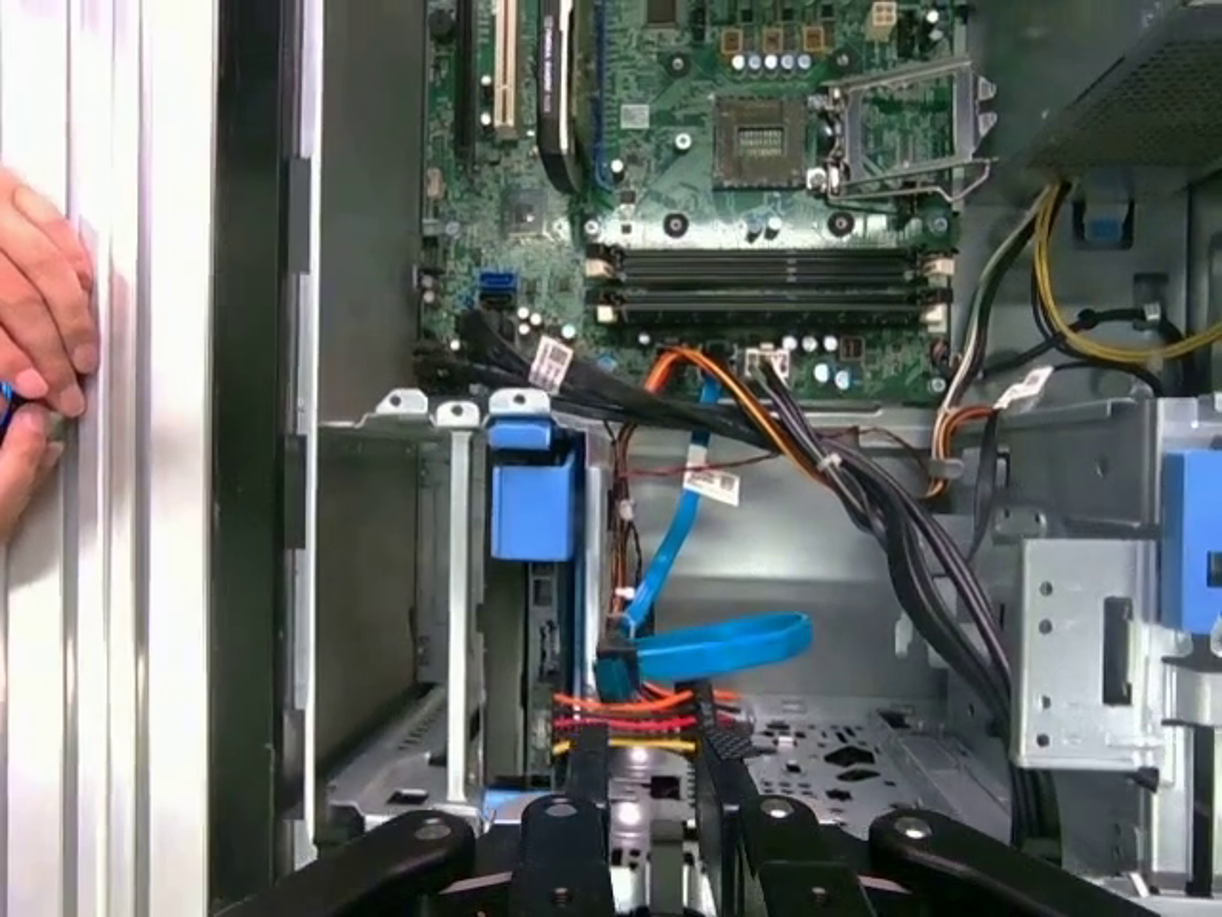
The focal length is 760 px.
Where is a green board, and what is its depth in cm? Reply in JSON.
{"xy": [673, 86], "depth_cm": 35.2}
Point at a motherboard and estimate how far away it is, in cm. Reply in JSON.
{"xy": [732, 180], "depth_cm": 34.8}
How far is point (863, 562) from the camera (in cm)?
36.2
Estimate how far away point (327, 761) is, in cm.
24.5
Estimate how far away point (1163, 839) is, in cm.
19.8
